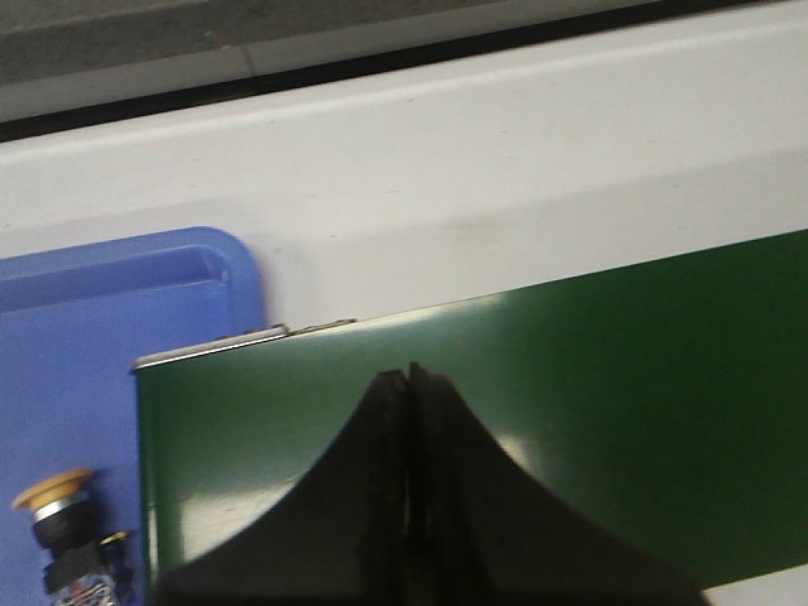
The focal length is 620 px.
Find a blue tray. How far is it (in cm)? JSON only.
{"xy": [91, 308], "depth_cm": 36.5}
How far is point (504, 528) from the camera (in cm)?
6.3
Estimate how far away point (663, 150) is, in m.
0.39
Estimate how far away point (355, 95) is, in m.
0.41
